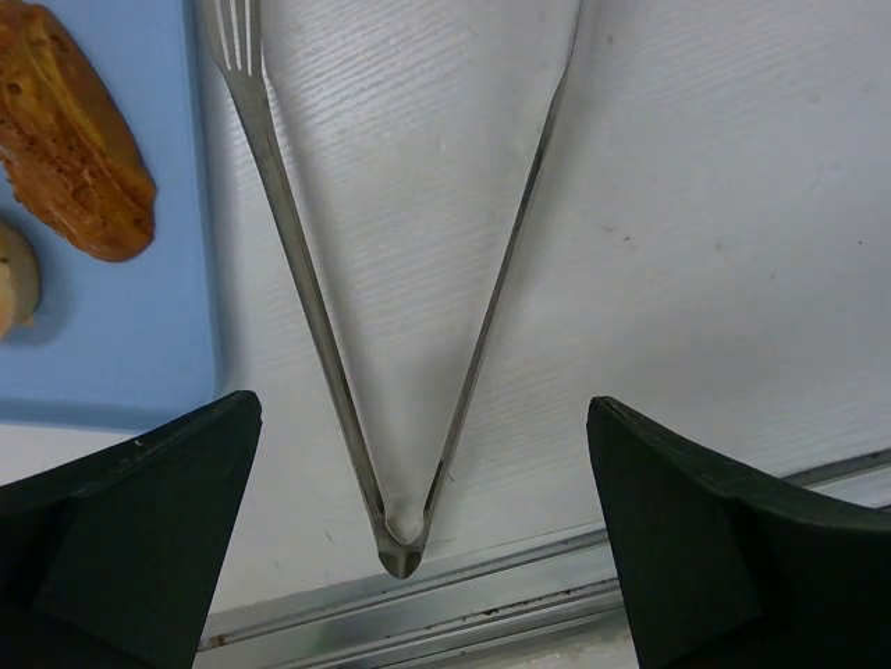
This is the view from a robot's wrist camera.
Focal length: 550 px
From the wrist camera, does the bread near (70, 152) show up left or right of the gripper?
I'm going with left.
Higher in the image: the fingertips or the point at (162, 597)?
In the image, the fingertips appear higher than the point at (162, 597).
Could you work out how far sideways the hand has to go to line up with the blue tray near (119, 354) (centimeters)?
Looks like 14.7 centimeters left.
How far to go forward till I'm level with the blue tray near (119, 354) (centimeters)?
The blue tray near (119, 354): 7.5 centimeters.
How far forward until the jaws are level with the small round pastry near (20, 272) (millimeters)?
Estimated 88 millimeters.
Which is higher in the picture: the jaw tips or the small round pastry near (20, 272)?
The small round pastry near (20, 272) is higher in the picture.
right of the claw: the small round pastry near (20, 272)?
No
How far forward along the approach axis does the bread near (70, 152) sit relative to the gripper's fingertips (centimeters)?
About 10.7 centimeters, forward only.
